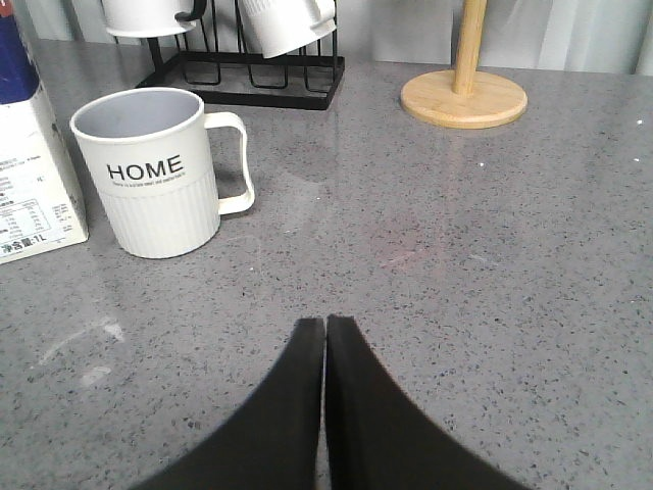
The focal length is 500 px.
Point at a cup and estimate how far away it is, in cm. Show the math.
Location: (153, 209)
Opposite edges: (142, 88), (205, 242)
Apparent size = sqrt((205 - 142)^2 + (242 - 88)^2) = 166 px
Actual size ≈ 11.9 cm
Depth = focal length * actual size / apparent size = 500 * 11.9 / 166 = 35.8 cm
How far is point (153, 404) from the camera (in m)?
0.267
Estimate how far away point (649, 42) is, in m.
0.587
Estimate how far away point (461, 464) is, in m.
0.061
